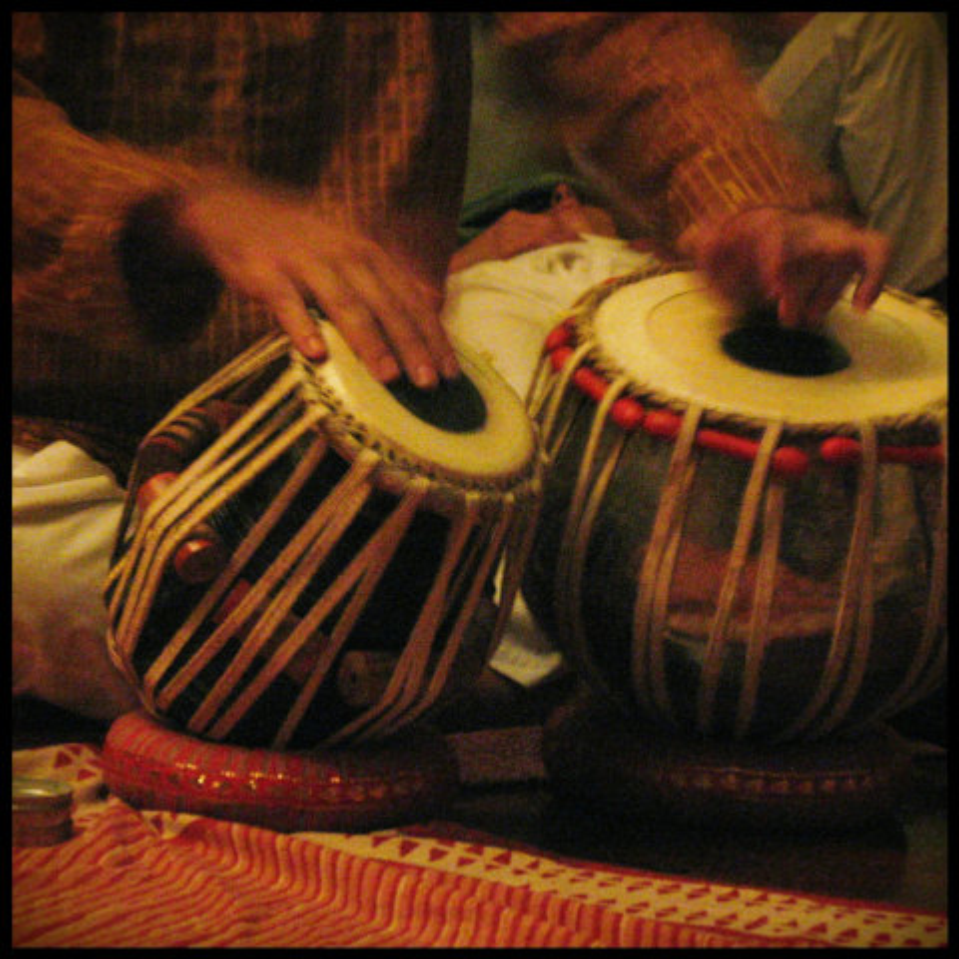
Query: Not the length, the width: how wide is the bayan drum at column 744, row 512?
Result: 9.8 in
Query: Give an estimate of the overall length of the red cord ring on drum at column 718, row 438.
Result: 8.7 in
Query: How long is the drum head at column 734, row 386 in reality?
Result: 8.0 in
